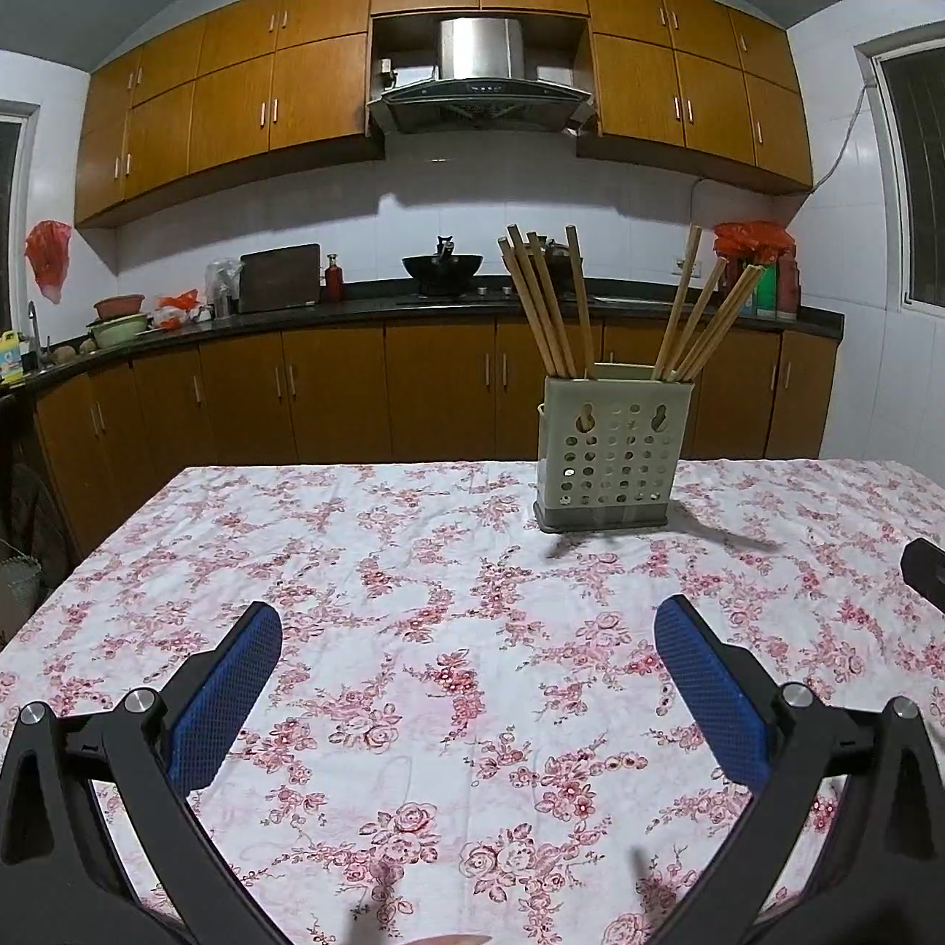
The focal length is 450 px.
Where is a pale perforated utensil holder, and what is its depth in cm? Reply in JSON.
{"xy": [606, 475], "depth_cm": 38.9}
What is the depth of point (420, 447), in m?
1.64
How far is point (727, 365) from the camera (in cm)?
150.4
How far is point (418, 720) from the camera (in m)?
0.22
